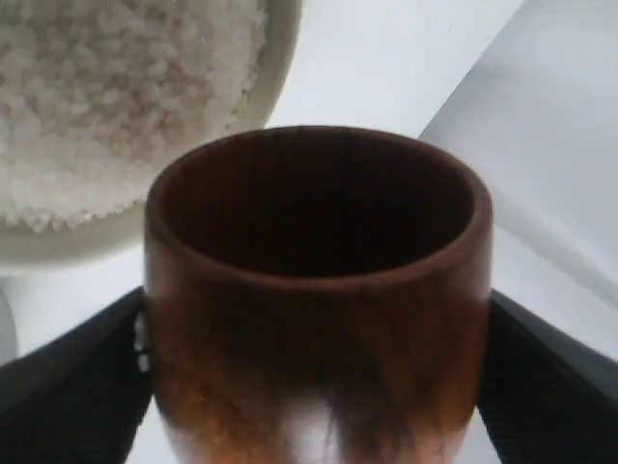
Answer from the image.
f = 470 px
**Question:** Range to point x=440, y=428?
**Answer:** 3.4 inches

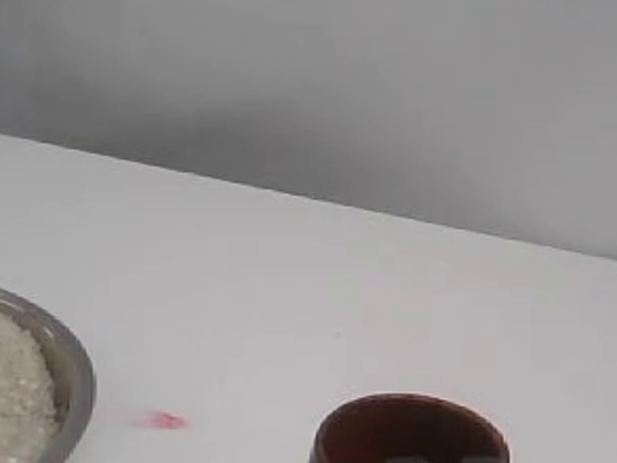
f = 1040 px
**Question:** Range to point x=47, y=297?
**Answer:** 22.8 inches

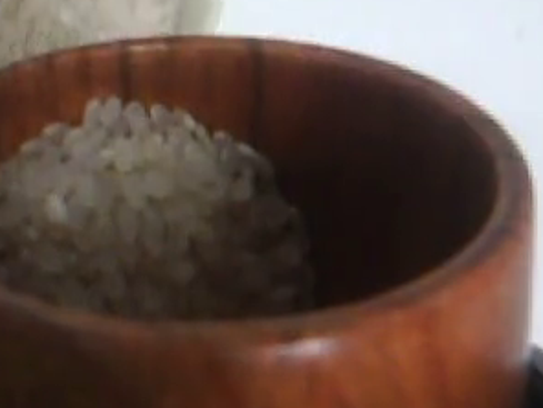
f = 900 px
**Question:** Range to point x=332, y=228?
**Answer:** 5.0 inches

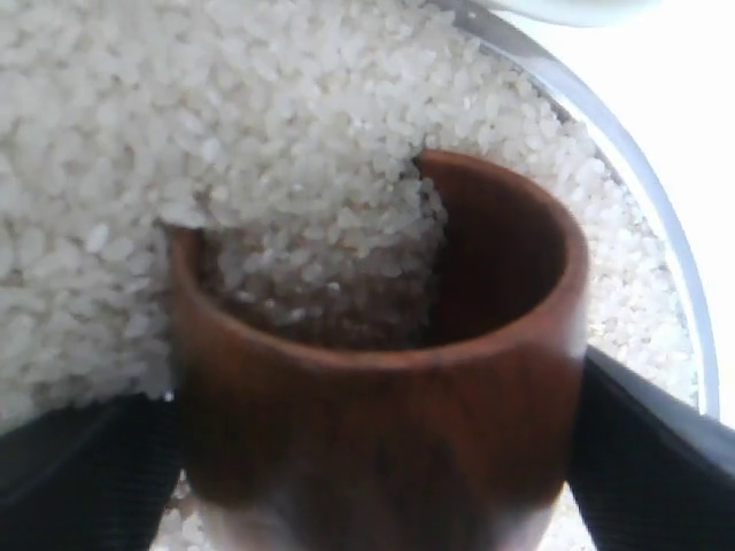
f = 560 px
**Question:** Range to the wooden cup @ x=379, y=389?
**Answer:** 2.7 inches

